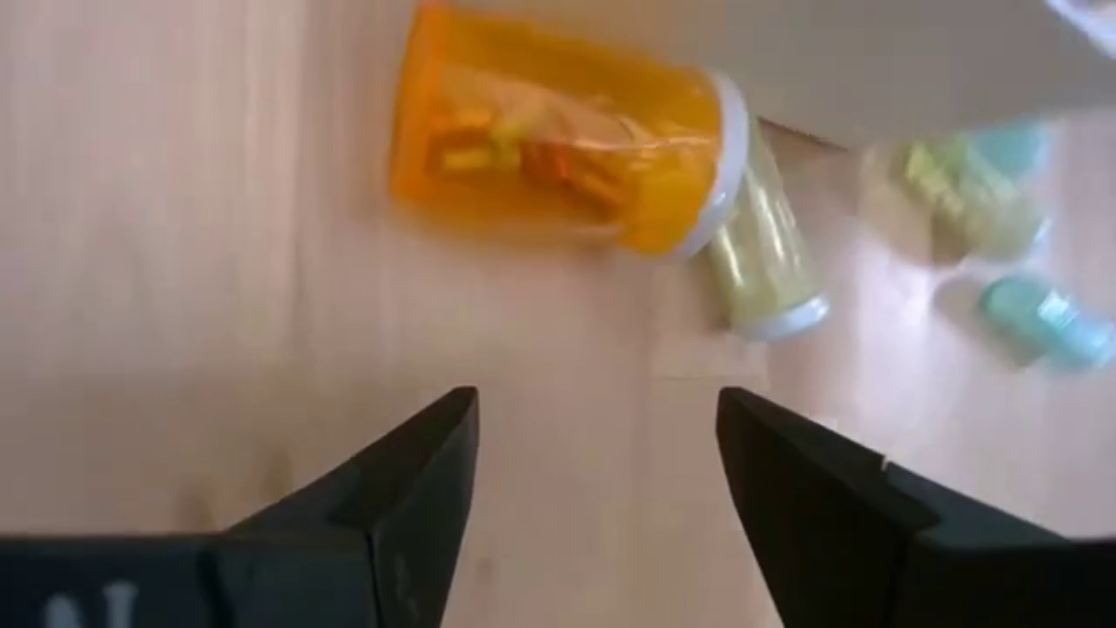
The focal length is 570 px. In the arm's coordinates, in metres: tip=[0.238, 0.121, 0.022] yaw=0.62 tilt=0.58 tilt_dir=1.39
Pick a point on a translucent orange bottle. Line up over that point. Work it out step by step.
Translucent orange bottle: at (571, 138)
Going straight down, the gripper lands at: (533, 391)
Offset right in the picture ≈ -0.003 m
Offset up in the picture ≈ 0.056 m
Picture right, in the arm's axes = (cos(yaw), sin(yaw)) = (cos(0.62), sin(0.62)) = (0.814, 0.581)
Picture up, in the arm's axes = (-sin(yaw), cos(yaw)) = (-0.581, 0.814)
Move = offset right * picture right + offset up * picture up = -0.003 * (0.814, 0.581) + 0.056 * (-0.581, 0.814) = (-0.035, 0.044) m
Goal = tip + move = (0.238, 0.121) + (-0.035, 0.044) = (0.203, 0.165) m
Distance to move = sqrt((-0.035)^2 + 0.044^2) = 0.056 m
Lined up already (within 0.02 m)? 0.056 >= 0.02, so no
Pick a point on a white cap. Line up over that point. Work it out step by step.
White cap: at (764, 330)
Going straight down, the gripper lands at: (533, 391)
Offset right in the picture ≈ 0.069 m
Offset up in the picture ≈ 0.016 m
Picture right, in the arm's axes = (cos(yaw), sin(yaw)) = (cos(0.62), sin(0.62)) = (0.814, 0.581)
Picture up, in the arm's axes = (-sin(yaw), cos(yaw)) = (-0.581, 0.814)
Move = offset right * picture right + offset up * picture up = 0.069 * (0.814, 0.581) + 0.016 * (-0.581, 0.814) = (0.047, 0.053) m
Goal = tip + move = (0.238, 0.121) + (0.047, 0.053) = (0.285, 0.174) m
Distance to move = sqrt(0.047^2 + 0.053^2) = 0.071 m
Lined up already (within 0.02 m)? 0.071 >= 0.02, so no
